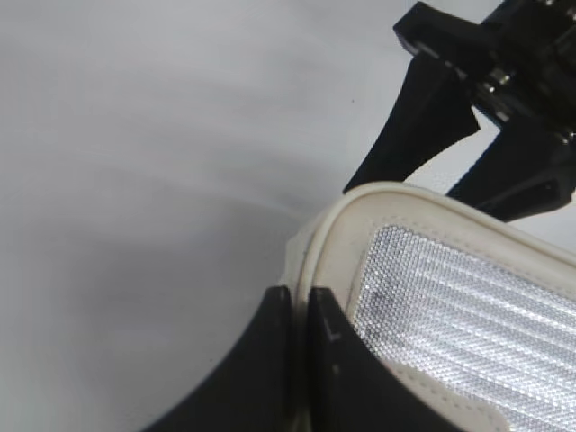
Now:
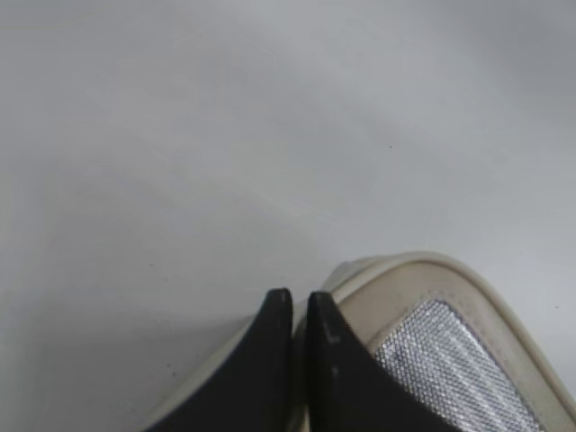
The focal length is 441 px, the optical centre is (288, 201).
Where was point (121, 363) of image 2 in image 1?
[170, 363]
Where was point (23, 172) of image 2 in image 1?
[27, 225]
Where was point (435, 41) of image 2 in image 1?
out of view
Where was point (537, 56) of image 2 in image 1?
out of view
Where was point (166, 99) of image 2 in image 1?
[134, 120]
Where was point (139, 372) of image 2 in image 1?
[189, 366]
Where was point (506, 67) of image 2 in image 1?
out of view
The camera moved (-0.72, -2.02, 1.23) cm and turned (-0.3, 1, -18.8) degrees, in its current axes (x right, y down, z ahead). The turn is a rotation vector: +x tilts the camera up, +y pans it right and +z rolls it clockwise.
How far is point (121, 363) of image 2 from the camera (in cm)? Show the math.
Match in image 1: (170, 363)
Lens distortion: small
With the camera's turn undone = (170, 363) rotated by (0.3, -1, 18.8) degrees = (116, 313)
Disparity in y = 313 − 363 = -50 px
Pixels from centre = 313 − 201 = 112 px
Depth = (focal length × move down − pixels from centre × move ahead) / disparity = (441 × (-2.02) − 112 × 1.23) / (-50) = (-890.82 − 137.76) / (-50) = -1028.58 / (-50) = 20.6 cm
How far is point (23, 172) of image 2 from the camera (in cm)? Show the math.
Match in image 1: (27, 225)
Lens distortion: small
With the camera's turn undone = (27, 225) rotated by (0.3, -1, 18.8) degrees = (23, 135)
Disparity in y = 135 − 172 = -37 px
Pixels from centre = 135 − 201 = -66 px
Depth = (focal length × move down − pixels from centre × move ahead) / disparity = (441 × (-2.02) − (-66) × 1.23) / (-37) = (-890.82 − (-81.18)) / (-37) = -809.64 / (-37) = 21.9 cm
